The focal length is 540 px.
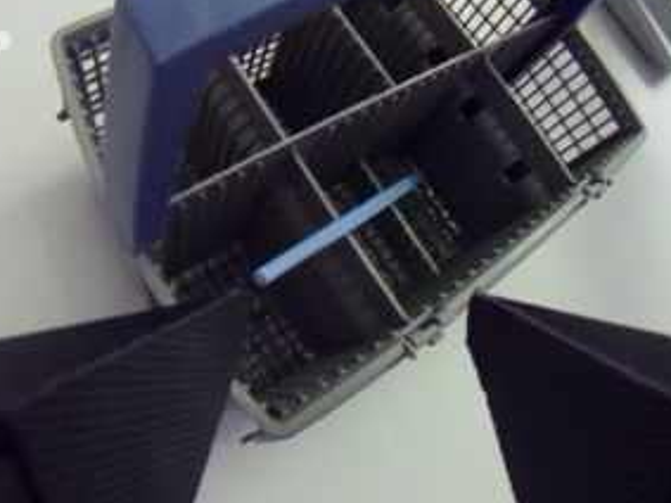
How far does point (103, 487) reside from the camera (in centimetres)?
5.9

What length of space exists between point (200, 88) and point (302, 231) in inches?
4.41

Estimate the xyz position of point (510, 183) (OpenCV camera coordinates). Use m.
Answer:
(0.080, -0.030, 0.235)

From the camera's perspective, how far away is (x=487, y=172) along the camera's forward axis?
0.793 ft

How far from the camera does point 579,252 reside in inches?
13.38

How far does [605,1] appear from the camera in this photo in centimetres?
42.6

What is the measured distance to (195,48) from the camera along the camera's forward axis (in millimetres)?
70

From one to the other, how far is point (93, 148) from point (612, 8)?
18.85 inches

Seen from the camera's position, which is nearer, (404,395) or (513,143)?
(513,143)

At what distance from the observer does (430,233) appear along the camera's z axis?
281mm

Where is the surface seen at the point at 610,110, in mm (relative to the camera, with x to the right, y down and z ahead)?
(138, -67, 238)

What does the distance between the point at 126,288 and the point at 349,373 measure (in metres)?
0.146

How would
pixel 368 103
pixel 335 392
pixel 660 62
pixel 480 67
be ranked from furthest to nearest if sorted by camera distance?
pixel 660 62 → pixel 480 67 → pixel 368 103 → pixel 335 392

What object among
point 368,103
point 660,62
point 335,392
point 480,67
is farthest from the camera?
point 660,62

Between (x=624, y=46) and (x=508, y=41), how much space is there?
30.0 centimetres

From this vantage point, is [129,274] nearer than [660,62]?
Yes

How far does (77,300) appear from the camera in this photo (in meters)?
0.246

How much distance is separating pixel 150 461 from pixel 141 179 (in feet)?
0.178

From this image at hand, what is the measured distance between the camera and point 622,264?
349 millimetres

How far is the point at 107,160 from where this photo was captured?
111 mm

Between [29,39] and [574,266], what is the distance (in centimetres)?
37.8

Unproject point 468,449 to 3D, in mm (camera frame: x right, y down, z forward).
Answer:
(72, 113, 282)

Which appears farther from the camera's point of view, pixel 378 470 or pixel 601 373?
pixel 378 470
